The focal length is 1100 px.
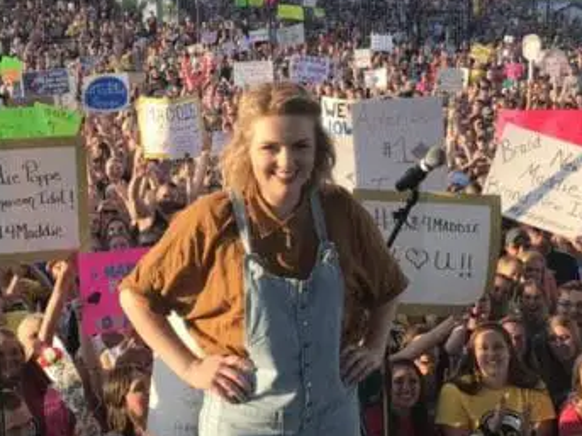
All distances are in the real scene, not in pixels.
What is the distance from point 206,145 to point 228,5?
2916cm

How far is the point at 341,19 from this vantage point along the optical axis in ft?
129

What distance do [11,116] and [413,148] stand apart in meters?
3.98

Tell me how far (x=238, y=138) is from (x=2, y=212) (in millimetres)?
2400

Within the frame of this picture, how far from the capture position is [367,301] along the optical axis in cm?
255

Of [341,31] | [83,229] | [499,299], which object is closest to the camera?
[83,229]

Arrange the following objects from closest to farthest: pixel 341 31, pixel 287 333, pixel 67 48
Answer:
pixel 287 333
pixel 67 48
pixel 341 31

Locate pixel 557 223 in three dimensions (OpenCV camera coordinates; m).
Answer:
(1.31, 0.02, 5.39)

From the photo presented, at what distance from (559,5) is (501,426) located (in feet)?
142

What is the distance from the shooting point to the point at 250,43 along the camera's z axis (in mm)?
22360

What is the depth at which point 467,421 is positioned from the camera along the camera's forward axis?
4460 mm

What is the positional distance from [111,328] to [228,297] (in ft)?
9.45

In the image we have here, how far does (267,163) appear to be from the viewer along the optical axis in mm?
2354

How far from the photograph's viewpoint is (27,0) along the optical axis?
3472 cm

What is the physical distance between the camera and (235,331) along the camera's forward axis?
93.8 inches

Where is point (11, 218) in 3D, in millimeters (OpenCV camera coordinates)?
(-1172, 0, 4587)

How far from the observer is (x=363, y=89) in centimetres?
1730

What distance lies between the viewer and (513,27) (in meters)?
39.3

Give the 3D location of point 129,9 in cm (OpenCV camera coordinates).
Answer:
(-615, -797, 4157)

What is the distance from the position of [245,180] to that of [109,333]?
2.98 metres

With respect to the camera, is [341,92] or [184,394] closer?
[184,394]

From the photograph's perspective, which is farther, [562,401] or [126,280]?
[562,401]

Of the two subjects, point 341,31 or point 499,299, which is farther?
point 341,31
